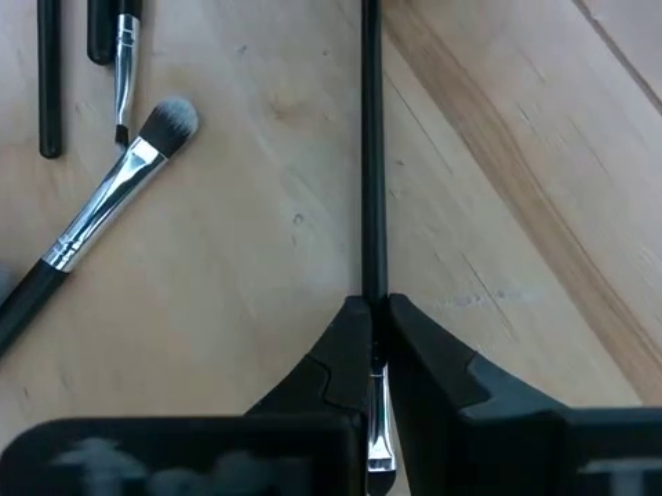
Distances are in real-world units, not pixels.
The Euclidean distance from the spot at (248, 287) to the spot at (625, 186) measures 7.9 cm.
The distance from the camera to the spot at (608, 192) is 8.9 cm.
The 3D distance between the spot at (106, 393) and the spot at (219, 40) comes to 7.7 cm.
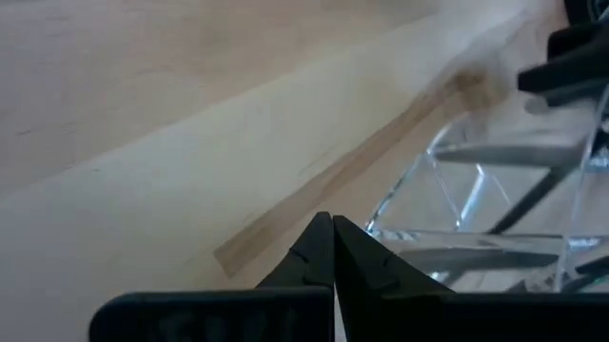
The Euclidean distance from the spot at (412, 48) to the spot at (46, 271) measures 19.8 cm.
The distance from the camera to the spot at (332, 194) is 13.8 cm.
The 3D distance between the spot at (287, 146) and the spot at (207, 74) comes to 4.1 cm.
